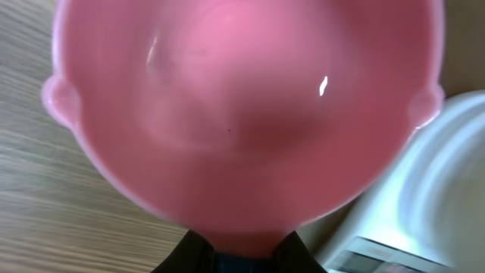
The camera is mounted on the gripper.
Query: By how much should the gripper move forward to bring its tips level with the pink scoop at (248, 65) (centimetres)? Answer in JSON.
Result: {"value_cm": 6.1}
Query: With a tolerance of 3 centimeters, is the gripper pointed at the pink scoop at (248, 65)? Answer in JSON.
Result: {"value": false}
